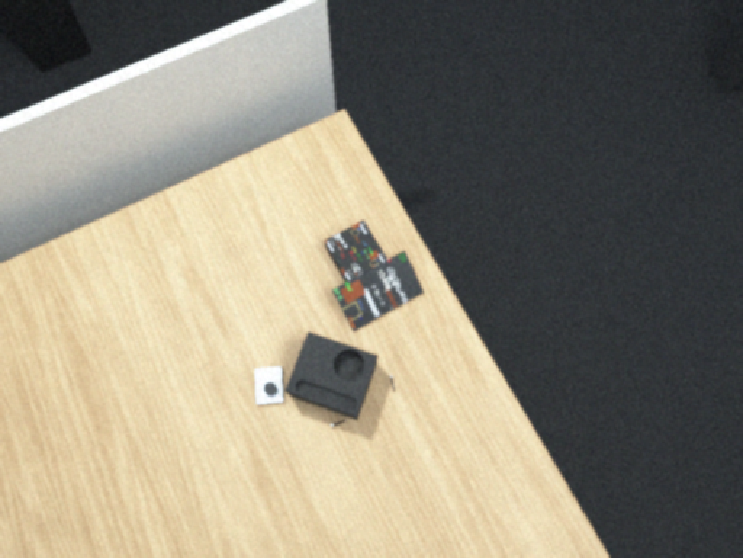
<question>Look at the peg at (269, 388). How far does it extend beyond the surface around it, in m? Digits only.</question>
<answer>0.010</answer>
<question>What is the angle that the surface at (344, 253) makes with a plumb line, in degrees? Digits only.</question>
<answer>89</answer>
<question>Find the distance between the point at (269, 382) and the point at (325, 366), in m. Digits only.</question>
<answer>0.116</answer>
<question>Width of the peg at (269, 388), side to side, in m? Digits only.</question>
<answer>0.023</answer>
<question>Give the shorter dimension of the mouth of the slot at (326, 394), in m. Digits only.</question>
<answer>0.020</answer>
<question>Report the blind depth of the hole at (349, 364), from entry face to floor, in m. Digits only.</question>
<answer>0.026</answer>
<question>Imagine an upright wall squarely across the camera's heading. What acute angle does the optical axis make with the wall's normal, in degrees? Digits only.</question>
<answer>72</answer>
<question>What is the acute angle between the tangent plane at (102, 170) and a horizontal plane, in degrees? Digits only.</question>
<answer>90</answer>
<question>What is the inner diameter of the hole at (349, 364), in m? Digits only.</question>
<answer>0.051</answer>
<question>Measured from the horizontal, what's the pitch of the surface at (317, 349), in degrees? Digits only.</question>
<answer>0</answer>
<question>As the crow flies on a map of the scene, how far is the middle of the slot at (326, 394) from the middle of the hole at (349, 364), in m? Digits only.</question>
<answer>0.060</answer>
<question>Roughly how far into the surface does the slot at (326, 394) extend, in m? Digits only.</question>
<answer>0.011</answer>
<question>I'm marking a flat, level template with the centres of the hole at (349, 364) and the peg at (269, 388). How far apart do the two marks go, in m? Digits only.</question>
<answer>0.140</answer>
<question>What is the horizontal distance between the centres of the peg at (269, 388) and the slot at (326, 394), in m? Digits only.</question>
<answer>0.102</answer>
